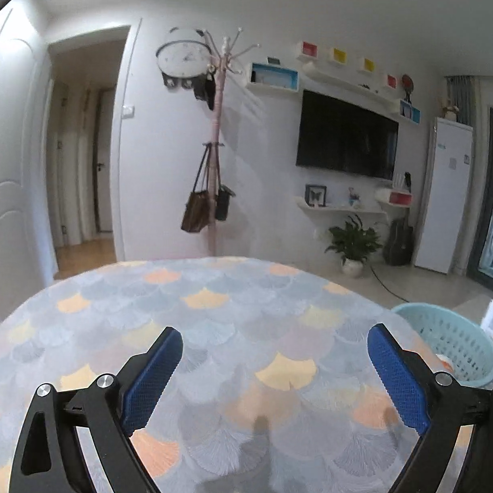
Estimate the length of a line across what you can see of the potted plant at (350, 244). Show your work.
Real span ≈ 40.8 cm
Edge pixels: (331, 227), (367, 258)
Span in the image = √((367 - 331)² + (258 - 227)²) = 48 px
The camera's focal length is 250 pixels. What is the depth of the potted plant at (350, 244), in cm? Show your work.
Depth = focal length × real span / span in the image = 250 × 40.8 / 48 = 212.5 cm
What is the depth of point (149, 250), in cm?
165.0
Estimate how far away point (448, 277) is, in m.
2.359
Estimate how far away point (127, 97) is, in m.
1.168
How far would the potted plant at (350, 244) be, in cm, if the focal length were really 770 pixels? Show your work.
Depth = focal length × real span / span in the image = 770 × 40.8 / 48 = 654.5 cm
